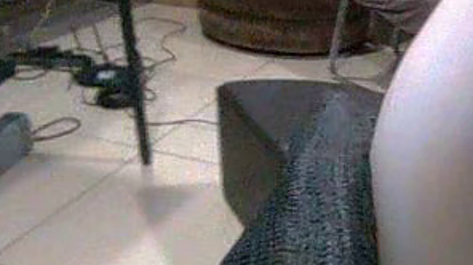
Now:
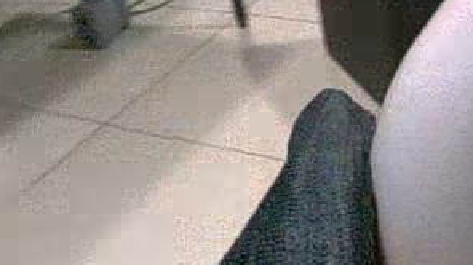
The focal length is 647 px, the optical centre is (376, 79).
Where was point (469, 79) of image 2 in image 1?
moved
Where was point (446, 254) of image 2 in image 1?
moved
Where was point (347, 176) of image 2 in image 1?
on the gripper
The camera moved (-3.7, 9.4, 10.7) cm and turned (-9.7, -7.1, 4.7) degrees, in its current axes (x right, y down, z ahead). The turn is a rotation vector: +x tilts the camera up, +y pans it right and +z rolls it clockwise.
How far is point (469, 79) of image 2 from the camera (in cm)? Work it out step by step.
Same point in image 1: it moved, so can't triangulate
Depth by eye ≈ 6.7 cm
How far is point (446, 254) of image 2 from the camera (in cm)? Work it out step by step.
Same point in image 1: it moved, so can't triangulate
Depth by eye ≈ 7.1 cm
